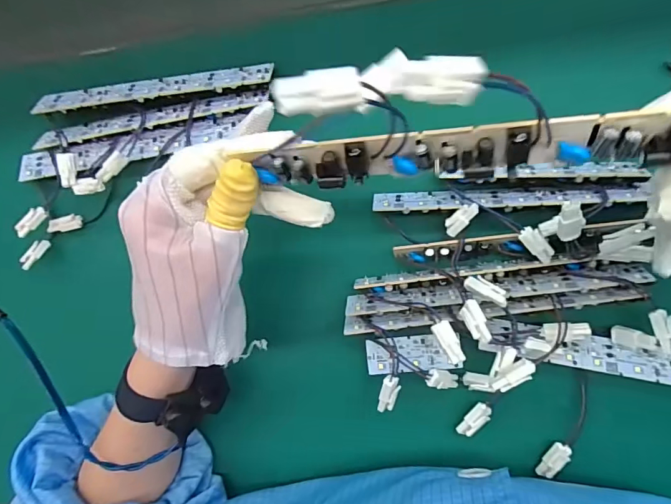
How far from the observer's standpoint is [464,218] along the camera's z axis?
282mm

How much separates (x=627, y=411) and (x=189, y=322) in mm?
288

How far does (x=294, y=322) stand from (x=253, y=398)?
66 millimetres

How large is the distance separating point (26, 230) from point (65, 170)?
0.065 m

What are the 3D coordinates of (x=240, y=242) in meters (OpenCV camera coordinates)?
(-0.046, -0.005, 0.211)

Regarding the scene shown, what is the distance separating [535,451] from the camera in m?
0.298

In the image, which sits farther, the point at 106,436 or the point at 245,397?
the point at 245,397

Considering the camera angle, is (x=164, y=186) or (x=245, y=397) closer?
(x=164, y=186)

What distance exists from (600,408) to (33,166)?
1.500 ft

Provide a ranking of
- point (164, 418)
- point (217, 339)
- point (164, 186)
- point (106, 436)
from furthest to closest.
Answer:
point (106, 436), point (164, 418), point (217, 339), point (164, 186)

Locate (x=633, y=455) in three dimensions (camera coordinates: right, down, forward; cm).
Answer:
(20.1, 13.7, 29.4)

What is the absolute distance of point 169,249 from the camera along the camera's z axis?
0.203 m

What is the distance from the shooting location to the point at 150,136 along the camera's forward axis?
1.097 feet

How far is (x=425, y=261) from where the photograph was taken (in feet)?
1.003

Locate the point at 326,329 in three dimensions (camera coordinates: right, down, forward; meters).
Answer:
(-0.007, 0.061, 0.341)

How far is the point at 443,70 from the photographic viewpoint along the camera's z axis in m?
0.112

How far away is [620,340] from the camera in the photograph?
0.281 m

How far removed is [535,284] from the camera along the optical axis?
0.285 m

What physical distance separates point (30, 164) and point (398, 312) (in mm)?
311

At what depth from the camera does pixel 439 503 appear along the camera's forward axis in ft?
0.739

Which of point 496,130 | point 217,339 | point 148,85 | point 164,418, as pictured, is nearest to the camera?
point 496,130

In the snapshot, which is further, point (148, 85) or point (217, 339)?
point (148, 85)

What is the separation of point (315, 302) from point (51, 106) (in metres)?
0.252
